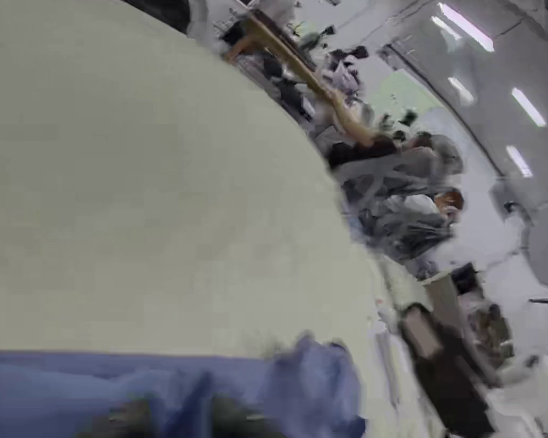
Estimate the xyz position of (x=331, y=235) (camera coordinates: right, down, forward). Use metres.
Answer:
(0.140, 0.037, 0.745)

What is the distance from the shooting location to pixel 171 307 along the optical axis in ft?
0.79

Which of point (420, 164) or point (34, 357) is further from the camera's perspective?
point (420, 164)

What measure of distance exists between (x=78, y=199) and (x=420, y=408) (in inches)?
36.38

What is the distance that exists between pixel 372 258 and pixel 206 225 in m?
0.80

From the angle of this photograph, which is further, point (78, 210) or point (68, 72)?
point (68, 72)

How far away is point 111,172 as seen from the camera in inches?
10.72

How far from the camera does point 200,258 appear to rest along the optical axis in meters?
0.31

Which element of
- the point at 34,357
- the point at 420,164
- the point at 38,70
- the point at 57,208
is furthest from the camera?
the point at 420,164

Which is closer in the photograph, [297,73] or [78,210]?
[78,210]

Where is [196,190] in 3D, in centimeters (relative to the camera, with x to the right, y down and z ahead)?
(-9.6, -3.7, 37.8)

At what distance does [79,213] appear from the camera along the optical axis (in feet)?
0.70

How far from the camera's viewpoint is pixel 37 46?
291mm

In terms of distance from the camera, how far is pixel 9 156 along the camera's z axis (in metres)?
0.18

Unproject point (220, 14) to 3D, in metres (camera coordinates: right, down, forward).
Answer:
(-0.151, -0.841, 1.077)

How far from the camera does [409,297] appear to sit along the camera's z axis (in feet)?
6.60

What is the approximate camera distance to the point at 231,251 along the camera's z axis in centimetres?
36.4

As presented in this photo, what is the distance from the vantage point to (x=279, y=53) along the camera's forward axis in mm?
1313

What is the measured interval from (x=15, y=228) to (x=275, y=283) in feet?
1.03

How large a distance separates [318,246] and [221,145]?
0.887ft

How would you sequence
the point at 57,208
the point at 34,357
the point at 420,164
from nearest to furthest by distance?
the point at 34,357 < the point at 57,208 < the point at 420,164

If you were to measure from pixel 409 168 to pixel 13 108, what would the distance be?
1493mm
